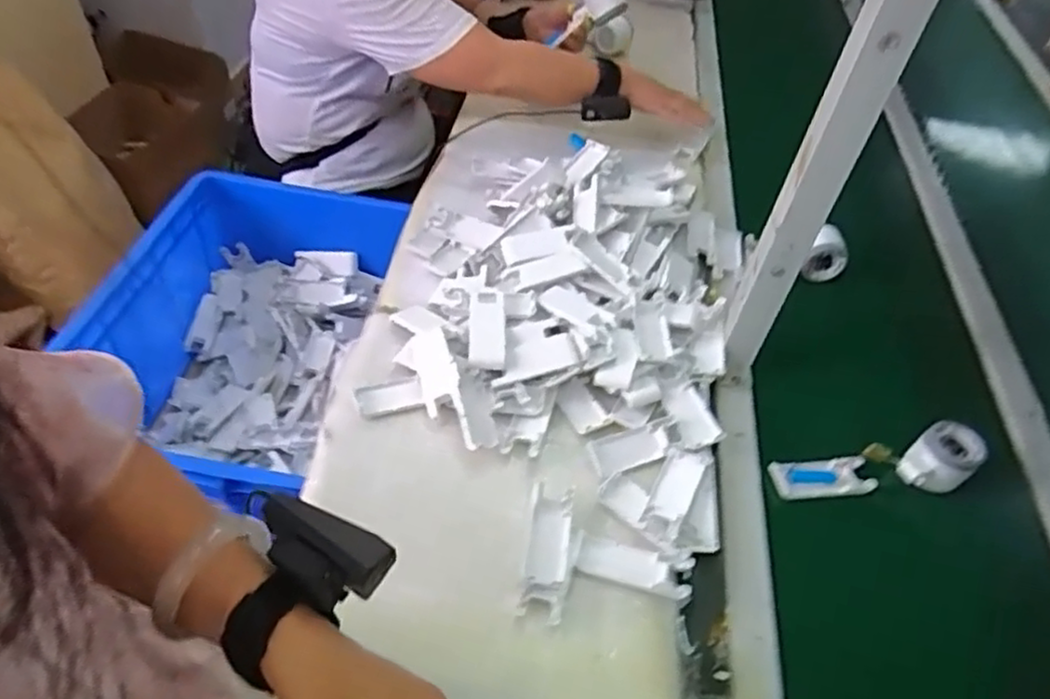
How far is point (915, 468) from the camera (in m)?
0.694
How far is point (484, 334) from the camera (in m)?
0.746
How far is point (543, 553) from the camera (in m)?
0.616
